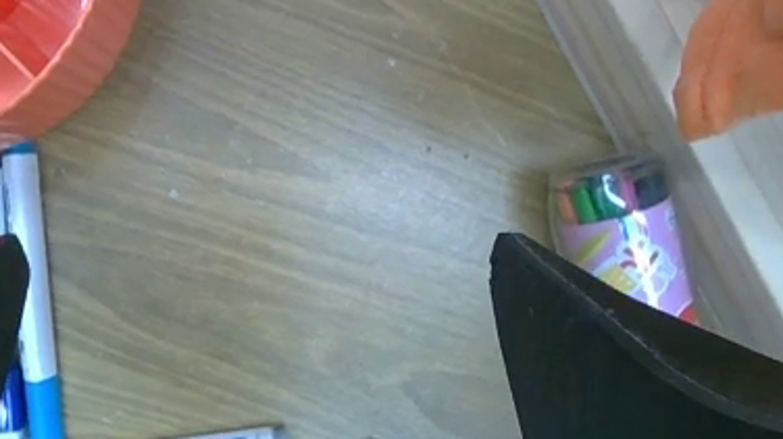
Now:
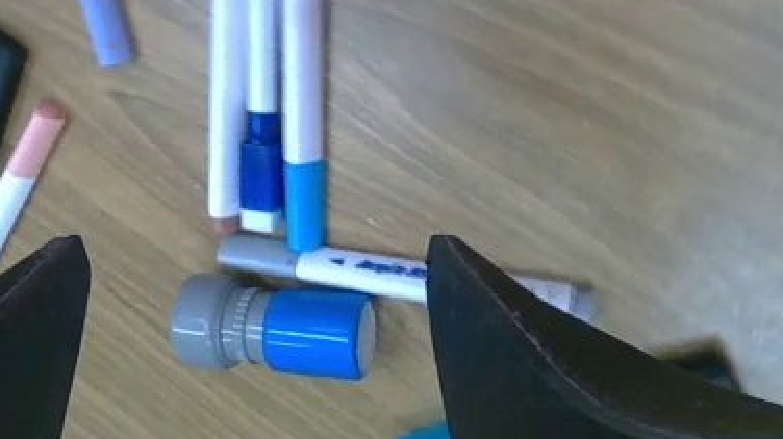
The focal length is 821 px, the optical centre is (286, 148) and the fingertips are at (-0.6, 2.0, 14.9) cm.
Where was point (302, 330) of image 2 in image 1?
out of view
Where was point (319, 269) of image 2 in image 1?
out of view
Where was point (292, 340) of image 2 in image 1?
out of view
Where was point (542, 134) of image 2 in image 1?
[228, 317]
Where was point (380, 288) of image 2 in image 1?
out of view
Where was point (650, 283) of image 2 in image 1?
[321, 411]
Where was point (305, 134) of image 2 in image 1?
[42, 354]
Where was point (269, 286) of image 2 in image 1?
out of view
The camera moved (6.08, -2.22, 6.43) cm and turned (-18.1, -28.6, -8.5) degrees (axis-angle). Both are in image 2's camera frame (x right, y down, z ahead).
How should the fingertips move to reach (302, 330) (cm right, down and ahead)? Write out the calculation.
Match in image 1: out of view, so can't triangulate
Depth by eye ≈ 25.8 cm
Right of the camera = (x - centre x) * depth / focal length = (302 - 286) * 25.8 / 821 = 0.5 cm
Down from the camera = (y - centre y) * depth / focal length = (330 - 148) * 25.8 / 821 = 5.7 cm
Offset = (right, down, depth) - fingertips = (0.5, 5.7, 25.8) - (-0.6, 2.0, 14.9) = (1.1, 3.7, 10.9) cm
Between the fingers? no
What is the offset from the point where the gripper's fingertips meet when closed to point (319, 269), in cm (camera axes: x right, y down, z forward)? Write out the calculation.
Match in image 1: out of view, so can't triangulate
Depth by eye ≈ 26.8 cm
Right of the camera = (x - centre x) * depth / focal length = (319 - 286) * 26.8 / 821 = 1.1 cm
Down from the camera = (y - centre y) * depth / focal length = (269 - 148) * 26.8 / 821 = 3.9 cm
Offset = (right, down, depth) - fingertips = (1.1, 3.9, 26.8) - (-0.6, 2.0, 14.9) = (1.7, 1.9, 11.9) cm
Between the fingers? no
